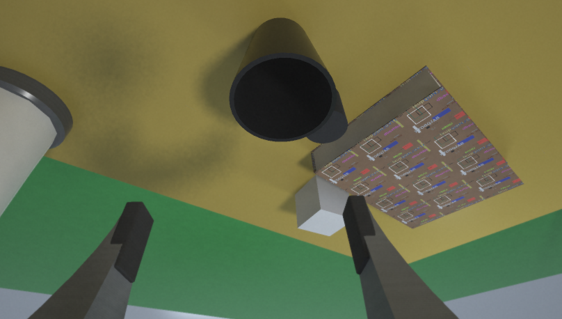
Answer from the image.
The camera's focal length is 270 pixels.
Operator: Tell me the distance between the camera and pixel x=229, y=261. Round it.
Robot: Approx. 105 in.
Operator: Is the cube seen at x=320, y=207 less than 30 in out from the lens?
Robot: Yes.
Operator: Could you work out the distance between the cup seen at x=282, y=84 and the book seen at x=415, y=155? Round it.
Robot: Approx. 6 in.
